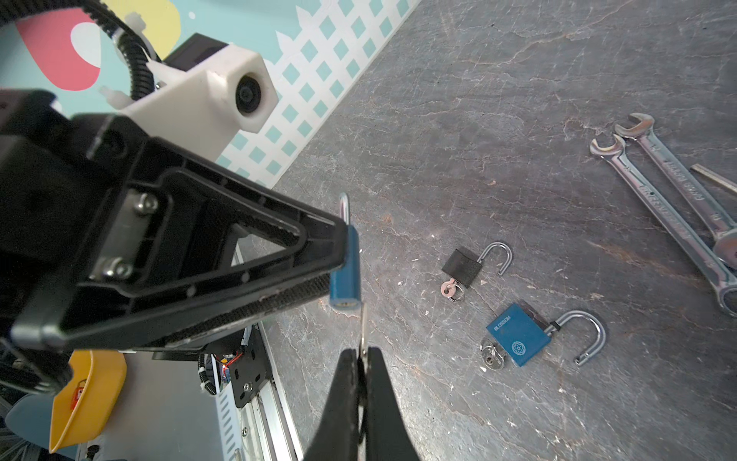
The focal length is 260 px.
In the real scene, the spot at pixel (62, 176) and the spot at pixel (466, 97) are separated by four hundred nineteen millimetres, point to point.
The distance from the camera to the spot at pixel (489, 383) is two hundred thirty-five millimetres.
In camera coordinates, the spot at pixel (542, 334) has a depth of two hundred eighteen millimetres.
